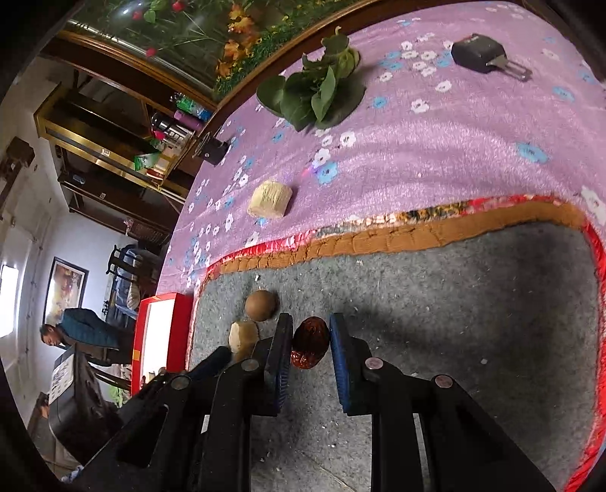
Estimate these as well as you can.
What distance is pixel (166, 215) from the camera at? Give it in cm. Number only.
343.7
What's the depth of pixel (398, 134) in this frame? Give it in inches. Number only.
6.4
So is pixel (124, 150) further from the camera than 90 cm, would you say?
yes
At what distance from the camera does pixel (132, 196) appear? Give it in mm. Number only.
2958
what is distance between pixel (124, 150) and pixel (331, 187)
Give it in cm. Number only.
233.0
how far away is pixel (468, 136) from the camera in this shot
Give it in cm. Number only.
11.8
